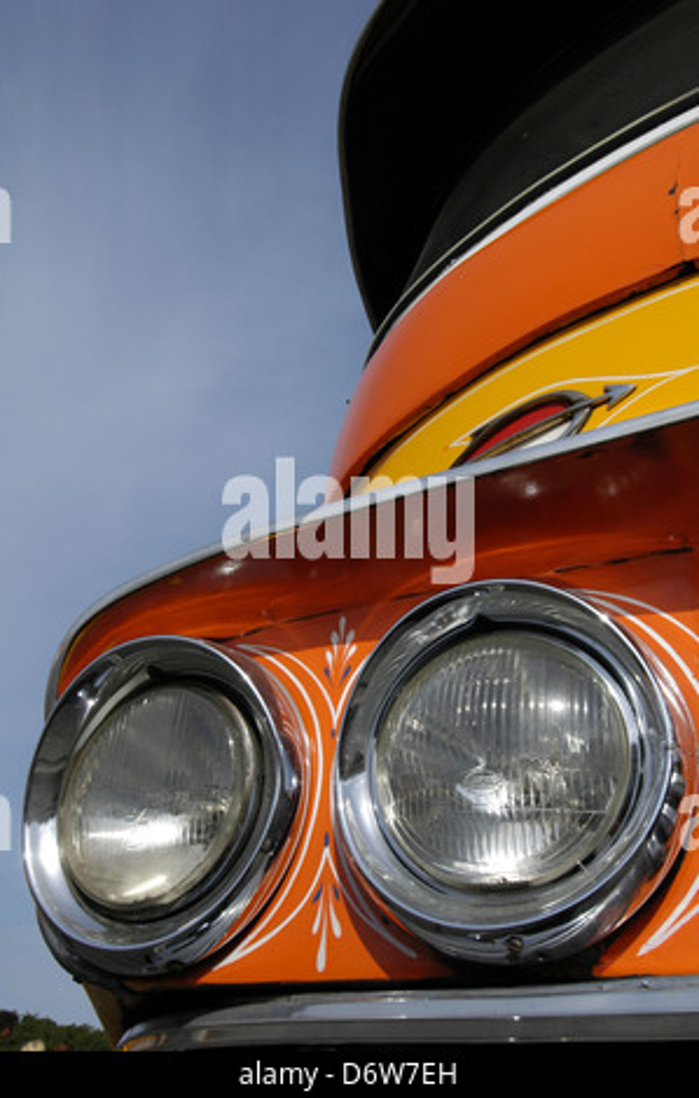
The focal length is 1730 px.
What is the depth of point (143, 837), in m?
1.229
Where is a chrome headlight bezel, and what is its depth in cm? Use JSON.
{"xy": [536, 902], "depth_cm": 109.4}
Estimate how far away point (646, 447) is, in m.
1.151
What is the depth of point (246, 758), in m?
1.234
